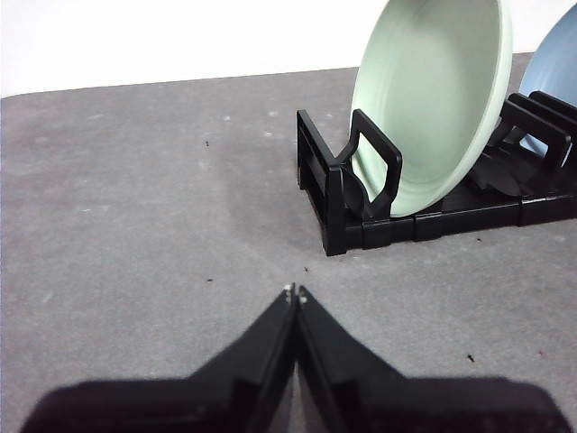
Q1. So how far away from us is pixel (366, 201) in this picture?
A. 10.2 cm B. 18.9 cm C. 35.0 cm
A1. C

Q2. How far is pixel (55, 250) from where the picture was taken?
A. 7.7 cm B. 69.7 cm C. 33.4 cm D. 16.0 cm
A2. C

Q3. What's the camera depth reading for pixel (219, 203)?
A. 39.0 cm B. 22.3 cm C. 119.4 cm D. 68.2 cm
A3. A

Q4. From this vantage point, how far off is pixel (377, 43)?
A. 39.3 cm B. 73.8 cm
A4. A

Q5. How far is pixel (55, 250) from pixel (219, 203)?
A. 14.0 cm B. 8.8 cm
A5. A

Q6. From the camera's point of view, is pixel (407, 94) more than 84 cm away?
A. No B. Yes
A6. A

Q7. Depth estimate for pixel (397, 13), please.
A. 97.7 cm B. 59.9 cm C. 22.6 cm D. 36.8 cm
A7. D

